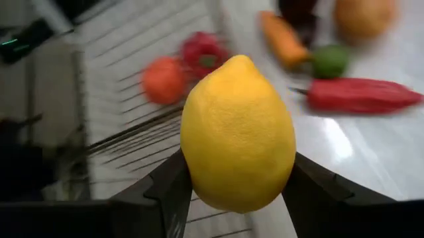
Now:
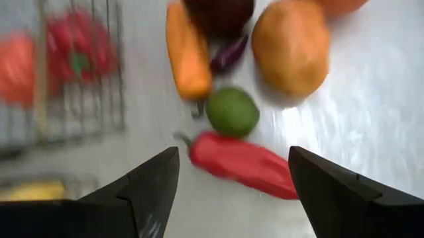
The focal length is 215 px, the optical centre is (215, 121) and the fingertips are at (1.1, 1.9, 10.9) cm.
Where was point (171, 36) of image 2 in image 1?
[268, 30]
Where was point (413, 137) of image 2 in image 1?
out of view
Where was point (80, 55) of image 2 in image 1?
[208, 56]
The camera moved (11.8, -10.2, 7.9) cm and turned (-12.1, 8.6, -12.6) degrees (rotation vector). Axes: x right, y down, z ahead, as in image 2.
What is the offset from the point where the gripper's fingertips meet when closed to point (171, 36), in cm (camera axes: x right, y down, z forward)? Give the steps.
Same point in image 1: (268, 30)
Lens distortion: small
With the camera's turn undone = (268, 30) rotated by (12.1, -8.6, 12.6) degrees = (264, -13)
Parallax in x = 264 - 171 = 93 px
Pixels from centre = 264 - 215 = 49 px
Depth = (focal length * move right - pixels from centre * move ahead) / parallax = (215 * 11.8 - 49 * 7.9) / 93 = (2537 - 387.1) / 93 = 2149.9 / 93 = 23.1 cm
Right of the camera = (x - centre x) * depth / focal length = (171 - 215) * 23.1 / 215 = -4.7 cm
Down from the camera = (y - centre y) * depth / focal length = (36 - 121) * 23.1 / 215 = -9.1 cm
From the fingertips = (right, down, depth) - fingertips = (-4.7, -9.1, 23.1) - (1.1, 1.9, 10.9) = (-5.8, -11.0, 12.2) cm
Would the fingertips close on that exact spot? no
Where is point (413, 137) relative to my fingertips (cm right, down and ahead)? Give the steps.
Same point in image 1: out of view, so can't triangulate
Estimated depth ~ 20.1 cm
Right of the camera ~ 18.7 cm
Down from the camera ~ 1.5 cm
From the fingertips = (right, down, depth) - fingertips = (18.7, 1.5, 20.1) - (1.1, 1.9, 10.9) = (17.6, -0.4, 9.2) cm
Would the fingertips close on that exact spot? no
